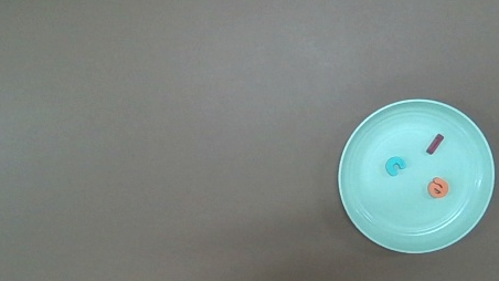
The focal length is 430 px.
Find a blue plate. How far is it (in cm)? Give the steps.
Position in the image: (389, 170)
Edges: (338, 176), (494, 176)
Apparent size = 494 - 338 = 156 px
Physical size ≈ 19.7 cm
Depth = focal length × physical size / apparent size = 430 × 19.7 / 156 = 54.3 cm
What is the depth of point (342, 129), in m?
0.567
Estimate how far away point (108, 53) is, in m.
0.574
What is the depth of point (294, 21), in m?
0.557
